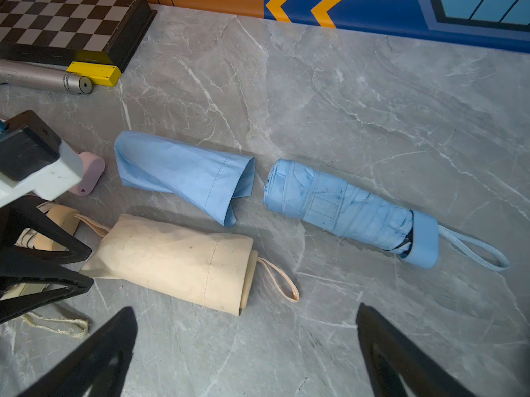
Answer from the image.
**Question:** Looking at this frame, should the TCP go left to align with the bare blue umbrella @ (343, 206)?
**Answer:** No.

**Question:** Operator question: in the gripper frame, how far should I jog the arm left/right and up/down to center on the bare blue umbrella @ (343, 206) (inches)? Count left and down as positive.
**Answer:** -3.7, 1.1

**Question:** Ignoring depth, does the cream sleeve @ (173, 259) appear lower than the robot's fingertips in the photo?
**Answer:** No.

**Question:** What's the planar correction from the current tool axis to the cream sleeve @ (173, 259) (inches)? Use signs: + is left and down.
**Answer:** 3.1, 2.9

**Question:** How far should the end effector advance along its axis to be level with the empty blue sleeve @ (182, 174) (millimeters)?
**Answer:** 179

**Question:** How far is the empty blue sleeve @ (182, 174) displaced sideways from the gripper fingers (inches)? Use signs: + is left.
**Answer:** 3.1

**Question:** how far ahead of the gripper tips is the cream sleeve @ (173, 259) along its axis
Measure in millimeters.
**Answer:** 115

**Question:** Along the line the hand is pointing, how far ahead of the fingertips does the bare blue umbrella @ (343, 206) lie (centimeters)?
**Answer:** 13.7

